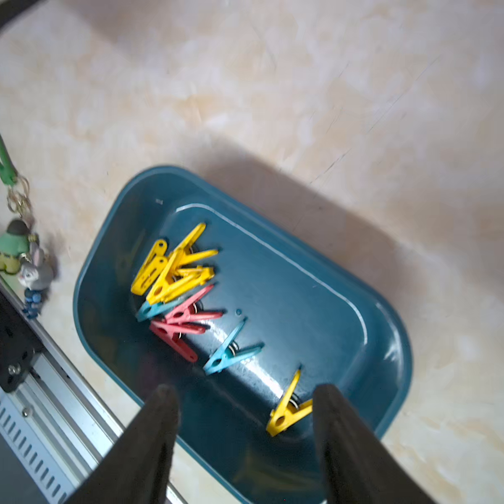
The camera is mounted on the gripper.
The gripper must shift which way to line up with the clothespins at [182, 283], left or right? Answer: left
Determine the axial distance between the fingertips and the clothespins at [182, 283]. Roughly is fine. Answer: 16 centimeters
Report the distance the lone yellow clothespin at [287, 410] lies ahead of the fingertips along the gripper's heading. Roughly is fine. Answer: 10 centimeters
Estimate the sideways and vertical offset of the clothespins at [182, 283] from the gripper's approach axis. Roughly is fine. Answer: 6 centimeters left, 6 centimeters down
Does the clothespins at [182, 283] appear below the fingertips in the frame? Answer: no
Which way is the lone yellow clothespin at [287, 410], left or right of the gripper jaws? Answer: right
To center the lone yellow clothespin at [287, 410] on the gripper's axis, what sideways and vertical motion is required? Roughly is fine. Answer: 4 centimeters right, 13 centimeters down
